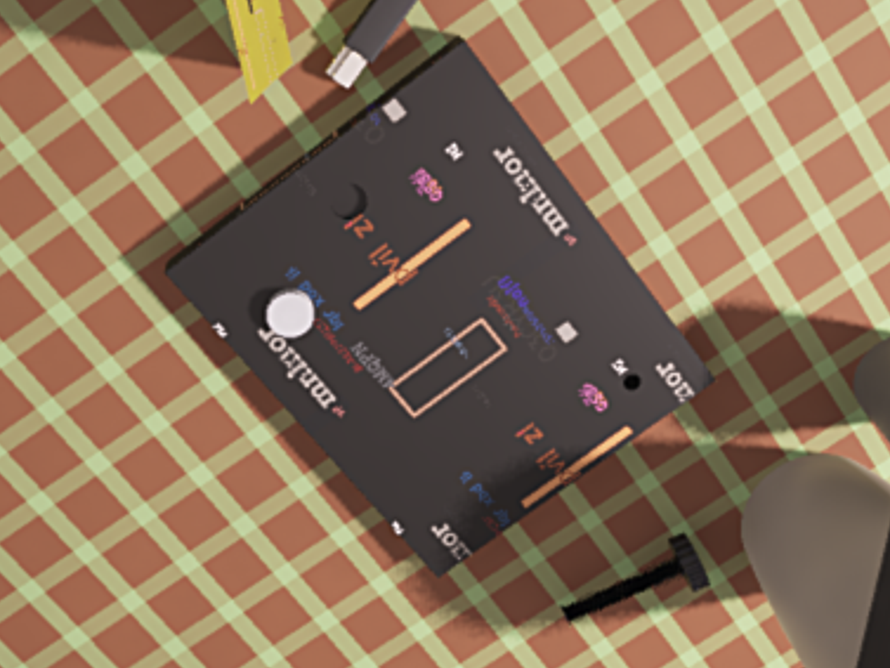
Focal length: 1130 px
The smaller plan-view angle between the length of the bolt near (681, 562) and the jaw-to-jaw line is 26°.
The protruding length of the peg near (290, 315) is 0.7 centimetres.
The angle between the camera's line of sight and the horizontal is 66°.
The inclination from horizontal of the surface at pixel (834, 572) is 88°.
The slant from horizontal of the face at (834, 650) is 89°.
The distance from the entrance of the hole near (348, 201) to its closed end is 0.3 centimetres.
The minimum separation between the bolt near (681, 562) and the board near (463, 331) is 5.7 centimetres.
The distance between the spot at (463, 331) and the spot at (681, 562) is 17.1 centimetres.
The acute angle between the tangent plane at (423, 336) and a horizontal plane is 0°.
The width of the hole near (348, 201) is 1.7 centimetres.
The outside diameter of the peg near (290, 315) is 2.1 centimetres.
